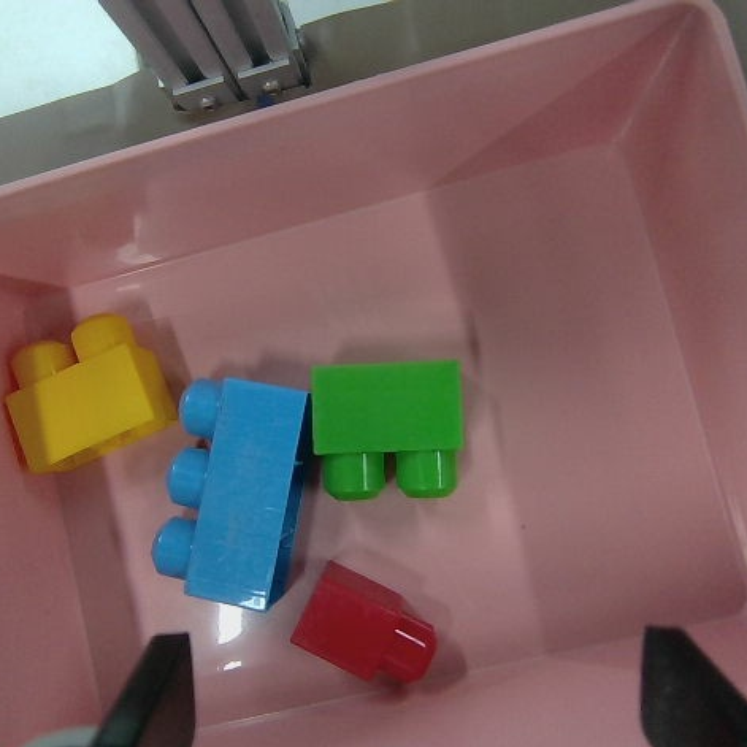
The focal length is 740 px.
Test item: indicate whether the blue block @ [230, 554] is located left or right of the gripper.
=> left
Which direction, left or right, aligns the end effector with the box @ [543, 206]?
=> right
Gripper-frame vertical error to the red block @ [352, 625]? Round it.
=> down: 6 cm
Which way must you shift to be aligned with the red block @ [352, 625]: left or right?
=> left
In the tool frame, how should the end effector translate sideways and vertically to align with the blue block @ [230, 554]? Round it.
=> left: 7 cm and down: 3 cm
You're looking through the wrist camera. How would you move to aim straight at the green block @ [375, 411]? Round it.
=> left: 1 cm and up: 3 cm
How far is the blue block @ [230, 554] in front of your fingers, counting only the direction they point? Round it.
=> 15 cm
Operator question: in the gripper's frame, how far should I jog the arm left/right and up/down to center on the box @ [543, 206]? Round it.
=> right: 7 cm and up: 12 cm
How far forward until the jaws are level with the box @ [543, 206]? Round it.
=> 20 cm
